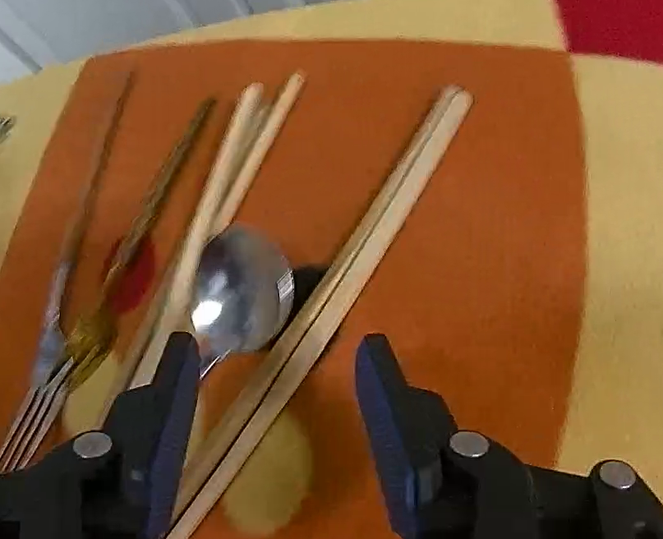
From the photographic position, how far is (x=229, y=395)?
167 mm

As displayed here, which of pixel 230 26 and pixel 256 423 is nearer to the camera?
pixel 256 423

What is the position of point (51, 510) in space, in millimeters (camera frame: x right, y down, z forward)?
(-40, 37, 61)

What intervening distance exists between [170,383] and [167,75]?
0.19 m

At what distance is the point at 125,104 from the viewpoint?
236 mm

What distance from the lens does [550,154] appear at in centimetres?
16.2

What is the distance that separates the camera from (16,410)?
0.19 m

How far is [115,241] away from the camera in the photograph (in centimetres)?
20.5

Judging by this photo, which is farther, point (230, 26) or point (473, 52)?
point (230, 26)

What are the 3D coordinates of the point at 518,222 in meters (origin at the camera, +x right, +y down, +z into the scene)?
(0.062, -0.014, 0.159)

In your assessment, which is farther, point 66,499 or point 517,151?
point 517,151

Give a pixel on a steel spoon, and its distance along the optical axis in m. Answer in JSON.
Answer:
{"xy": [241, 287], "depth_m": 0.157}

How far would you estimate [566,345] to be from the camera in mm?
142

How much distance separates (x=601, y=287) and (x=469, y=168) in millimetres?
61

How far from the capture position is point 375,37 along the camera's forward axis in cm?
20.2

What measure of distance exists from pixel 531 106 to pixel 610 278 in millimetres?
69

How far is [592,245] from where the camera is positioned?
149 mm

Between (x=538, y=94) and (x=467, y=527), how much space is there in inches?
6.09
